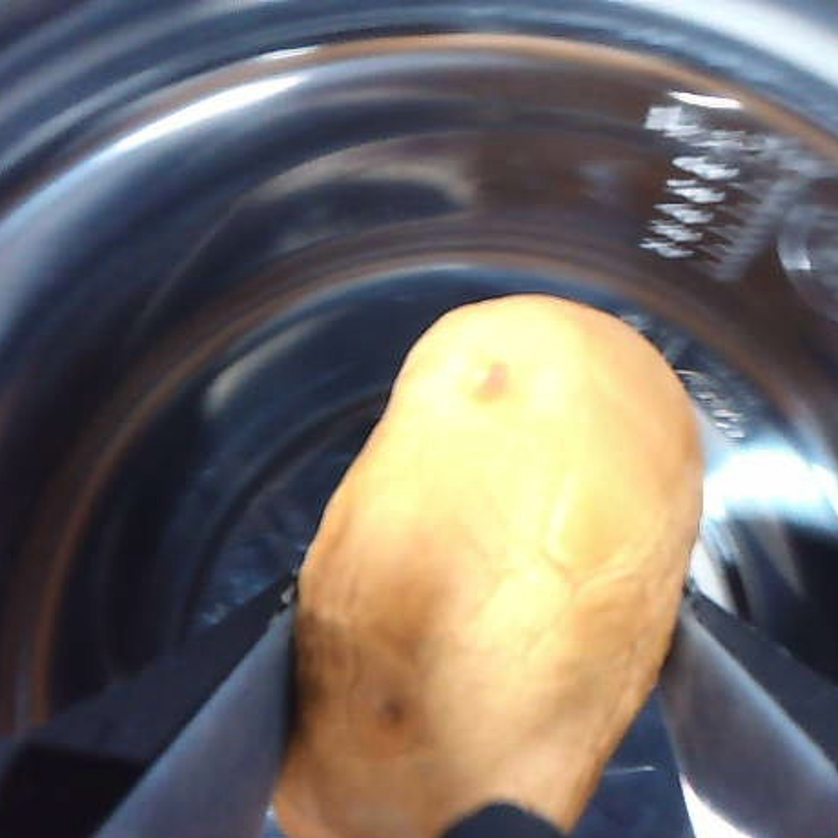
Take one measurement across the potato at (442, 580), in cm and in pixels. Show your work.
Physical size ≈ 4.8 cm
Endpoints: (318, 531), (659, 668)
Size in the image = √((659 − 318)² + (668 − 531)²) = 367 px
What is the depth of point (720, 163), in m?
0.14
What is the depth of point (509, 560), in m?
0.09
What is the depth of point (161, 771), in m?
0.08
